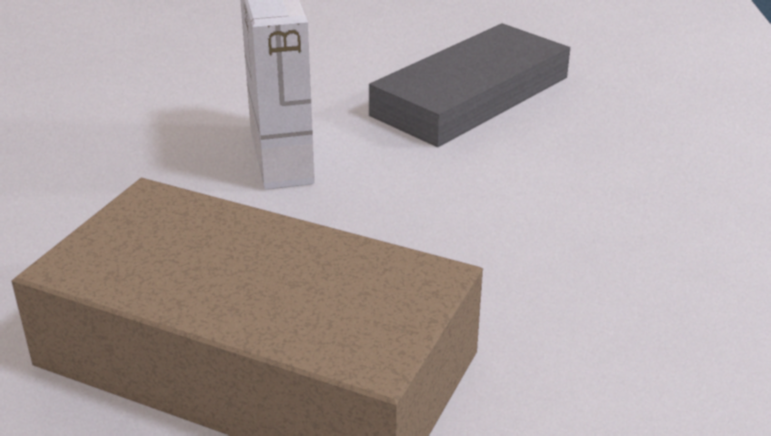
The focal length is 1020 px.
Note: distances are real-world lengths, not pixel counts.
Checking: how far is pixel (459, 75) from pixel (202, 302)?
Approximately 17 centimeters.

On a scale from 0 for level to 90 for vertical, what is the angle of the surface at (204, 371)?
Approximately 90 degrees.

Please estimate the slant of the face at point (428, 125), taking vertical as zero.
Approximately 0 degrees.

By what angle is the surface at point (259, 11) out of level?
Approximately 0 degrees.

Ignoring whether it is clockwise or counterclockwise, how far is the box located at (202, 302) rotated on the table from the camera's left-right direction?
Approximately 24 degrees.

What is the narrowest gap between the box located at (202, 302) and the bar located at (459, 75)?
Approximately 9 centimeters.

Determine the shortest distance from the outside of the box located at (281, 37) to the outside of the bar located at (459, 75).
Approximately 3 centimeters.

